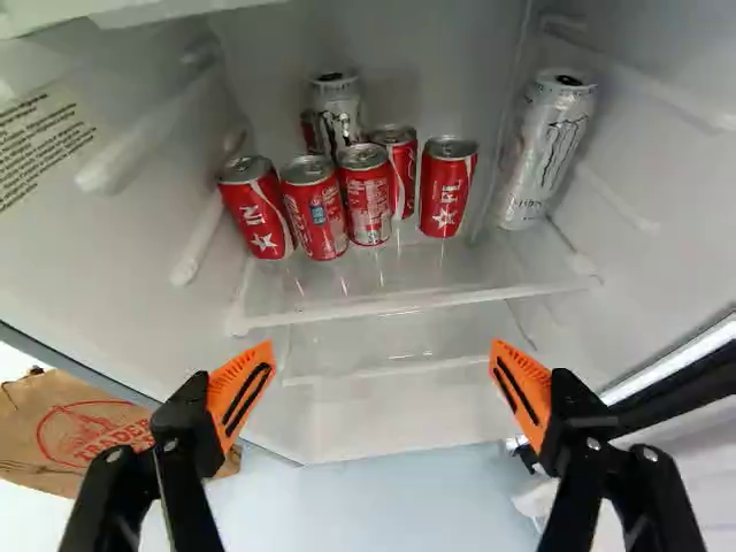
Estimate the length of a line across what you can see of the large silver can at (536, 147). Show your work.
Real size: about 6.6 cm
Edges: (507, 137), (570, 160)
Size in the image = sqrt((570 - 507)^2 + (160 - 137)^2) = 67 px
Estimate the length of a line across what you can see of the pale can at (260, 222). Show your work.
Real size: about 11.1 cm
Edges: (239, 157), (273, 259)
Size in the image = sqrt((273 - 239)^2 + (259 - 157)^2) = 108 px
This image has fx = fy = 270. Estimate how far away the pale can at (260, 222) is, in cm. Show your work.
Depth = focal length * real size / size in the image = 270 * 11.1 / 108 = 27.8 cm
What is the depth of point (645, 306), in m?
0.24
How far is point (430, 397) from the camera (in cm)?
56.3
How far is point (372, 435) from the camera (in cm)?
52.5
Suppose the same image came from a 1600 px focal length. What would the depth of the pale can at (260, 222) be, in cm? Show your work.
Depth = focal length * real size / size in the image = 1600 * 11.1 / 108 = 164.4 cm
